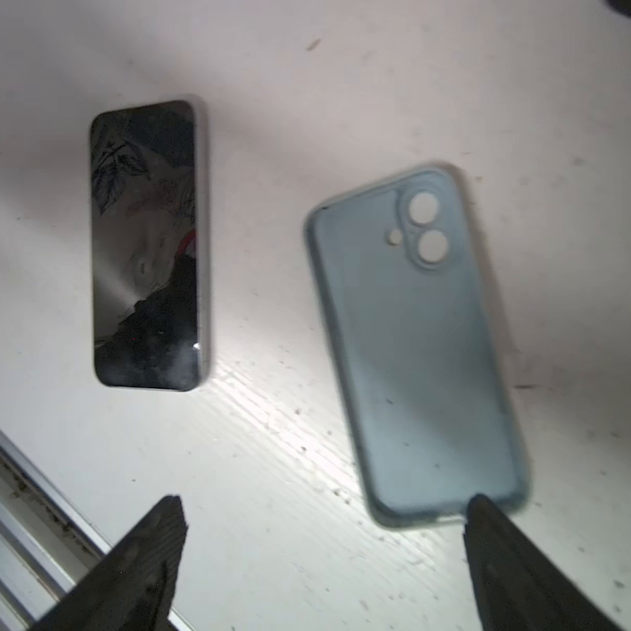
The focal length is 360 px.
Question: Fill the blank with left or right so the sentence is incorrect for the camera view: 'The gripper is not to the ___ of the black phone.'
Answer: right

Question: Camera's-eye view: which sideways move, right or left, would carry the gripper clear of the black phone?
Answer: right

